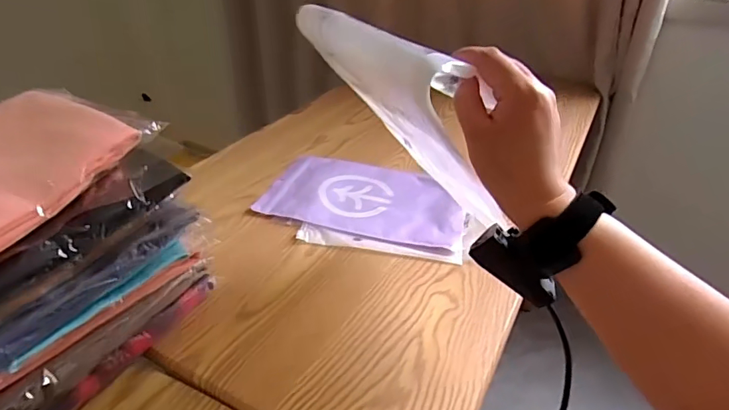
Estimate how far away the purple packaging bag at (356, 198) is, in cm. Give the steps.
Endpoints: (250, 205), (461, 244)
True size ≈ 34.7 cm
Size in pixels = √((461 - 250)² + (244 - 205)²) = 215 px
Focal length ≈ 470 px
Depth = focal length × true size / size in pixels = 470 × 34.7 / 215 = 75.9 cm
